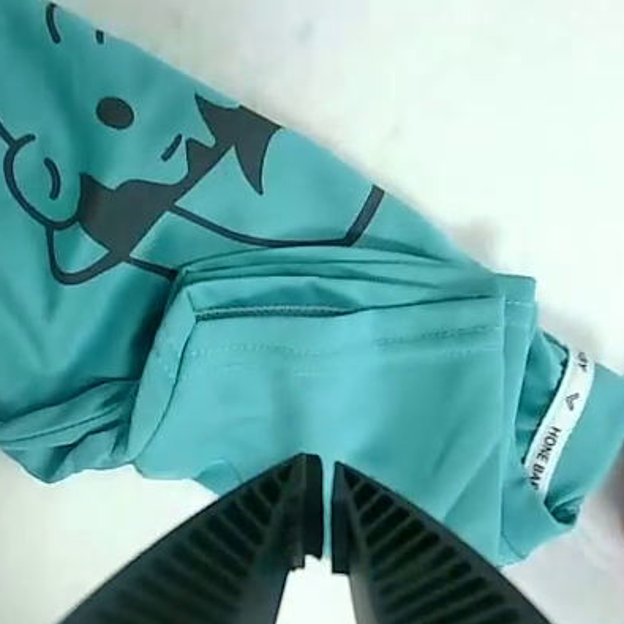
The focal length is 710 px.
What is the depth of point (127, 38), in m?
0.22
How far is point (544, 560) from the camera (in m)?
0.27
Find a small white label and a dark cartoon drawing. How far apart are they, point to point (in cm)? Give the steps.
Small white label: at (564, 417), depth ≈ 23.8 cm
Dark cartoon drawing: at (109, 171), depth ≈ 21.9 cm
Offset in the image plane ≈ 16.4 cm
Depth offset = 23.8 - 21.9 = 1.9 cm
Distance = √(offset in the image plane² + depth offset²) = √(16.4² + 1.9²) = 16.5 cm
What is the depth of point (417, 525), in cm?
11.1
